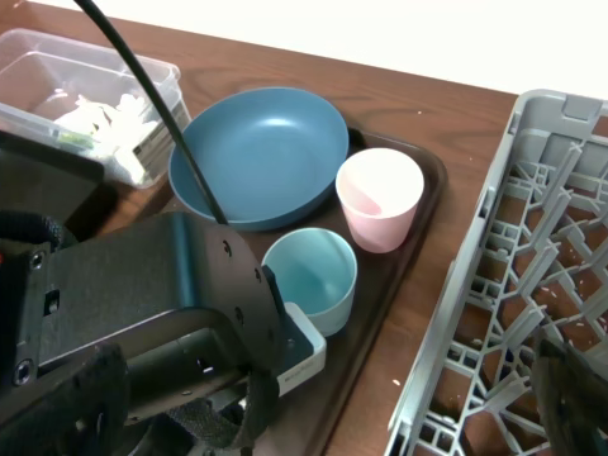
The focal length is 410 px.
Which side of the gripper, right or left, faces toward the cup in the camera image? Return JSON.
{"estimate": "right"}
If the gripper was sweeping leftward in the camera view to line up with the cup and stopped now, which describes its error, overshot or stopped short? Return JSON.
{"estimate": "overshot"}
